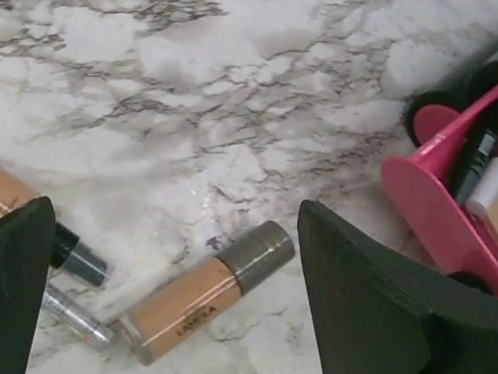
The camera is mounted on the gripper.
### Does the TCP fall short of the open pink drawer located at column 432, row 206 after 3.6 centimeters along its heading? Answer yes or no.
yes

### Checking alignment with the open pink drawer located at column 432, row 206: does the arm go left or right? Tell me briefly.
Right, judging by the image.

### Would you say the copper lipstick tube located at column 201, row 292 is less than 30 centimeters from the gripper's fingertips? Answer yes or no.
yes

